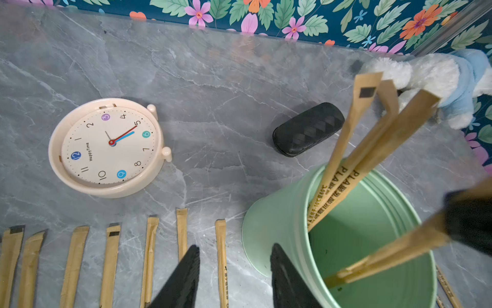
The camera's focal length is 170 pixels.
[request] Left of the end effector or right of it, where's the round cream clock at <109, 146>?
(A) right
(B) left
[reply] B
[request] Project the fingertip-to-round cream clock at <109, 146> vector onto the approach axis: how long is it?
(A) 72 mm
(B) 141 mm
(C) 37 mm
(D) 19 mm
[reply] B
